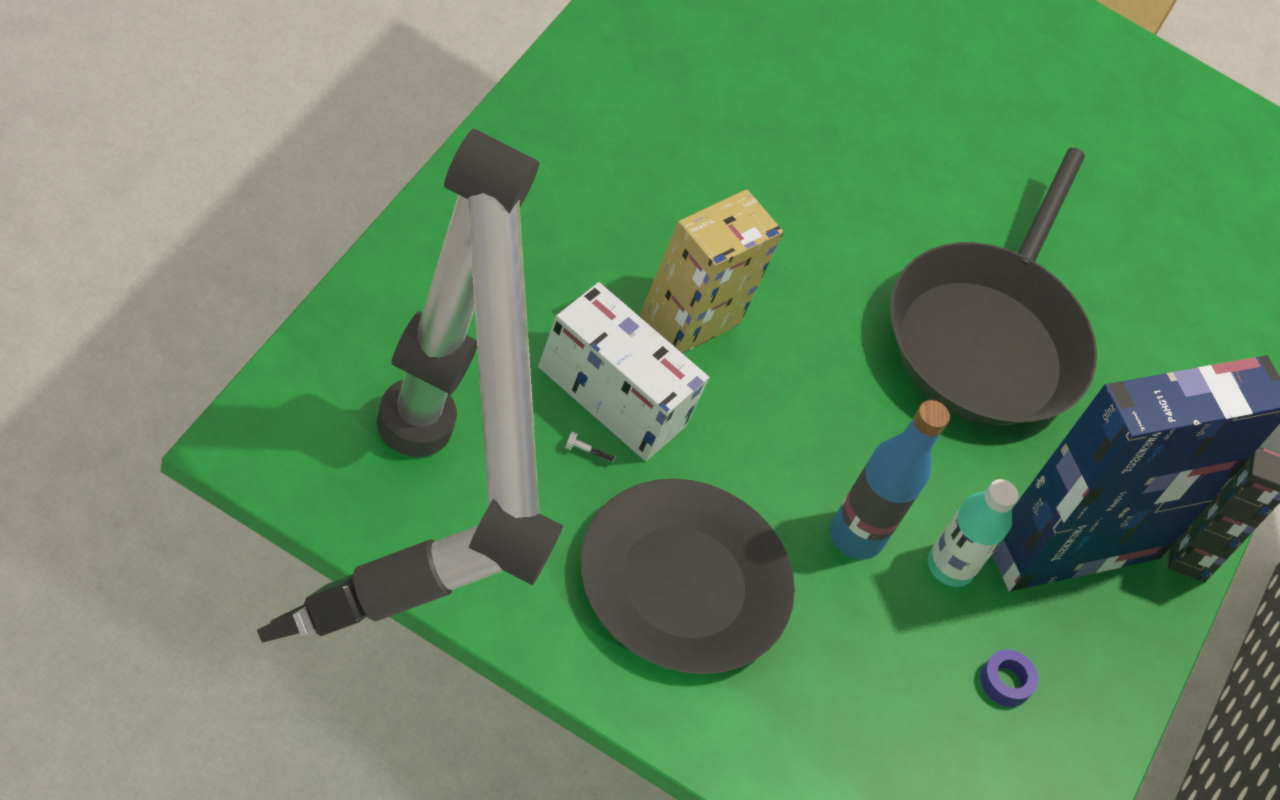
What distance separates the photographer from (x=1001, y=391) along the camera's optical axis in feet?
7.82

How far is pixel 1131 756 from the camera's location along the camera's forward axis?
216.8 centimetres

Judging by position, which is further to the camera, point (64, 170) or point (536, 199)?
point (64, 170)

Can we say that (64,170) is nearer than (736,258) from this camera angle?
No

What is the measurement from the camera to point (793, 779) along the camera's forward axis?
81.26 inches

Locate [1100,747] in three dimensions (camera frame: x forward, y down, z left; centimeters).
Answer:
(216.5, 34.7, -46.0)

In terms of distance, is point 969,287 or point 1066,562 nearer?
point 1066,562

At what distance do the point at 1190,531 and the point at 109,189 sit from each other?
1717mm

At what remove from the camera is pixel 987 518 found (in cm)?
213.8

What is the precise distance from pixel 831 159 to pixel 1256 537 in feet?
4.03

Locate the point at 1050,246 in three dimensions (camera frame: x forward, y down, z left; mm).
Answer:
(2526, -179, -479)

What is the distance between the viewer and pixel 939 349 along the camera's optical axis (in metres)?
2.39

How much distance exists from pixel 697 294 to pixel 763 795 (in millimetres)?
515

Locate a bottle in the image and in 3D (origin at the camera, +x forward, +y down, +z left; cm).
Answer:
(973,534), at (215.2, 13.4, -33.1)

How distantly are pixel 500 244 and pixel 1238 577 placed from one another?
1.83 m

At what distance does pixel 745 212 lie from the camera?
221.9 cm

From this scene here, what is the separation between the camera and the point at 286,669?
2.86 metres

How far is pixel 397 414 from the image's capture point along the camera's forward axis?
214.2 centimetres
